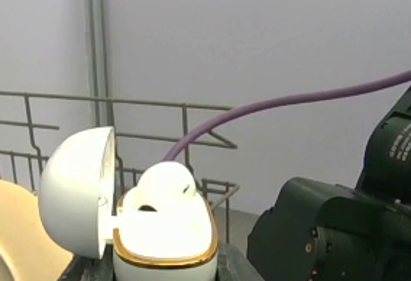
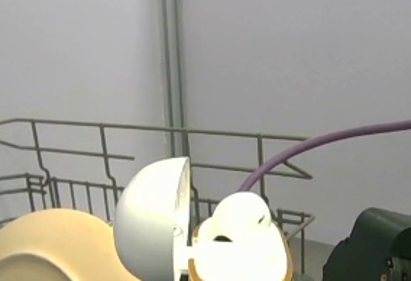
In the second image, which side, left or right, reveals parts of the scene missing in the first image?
Left

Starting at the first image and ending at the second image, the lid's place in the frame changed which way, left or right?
Right

